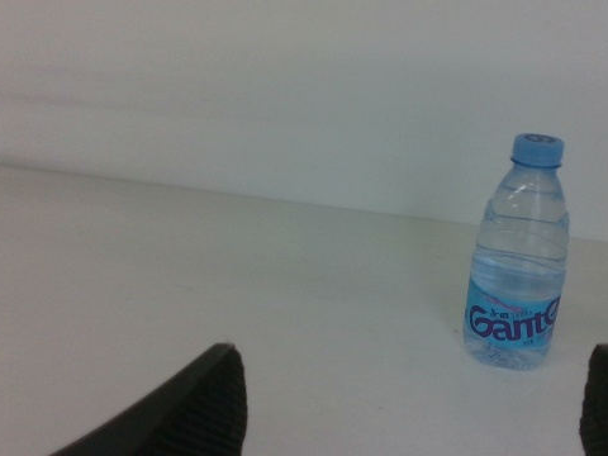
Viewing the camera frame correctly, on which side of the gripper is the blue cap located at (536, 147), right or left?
Right.
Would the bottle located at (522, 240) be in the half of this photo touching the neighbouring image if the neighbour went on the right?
Yes.
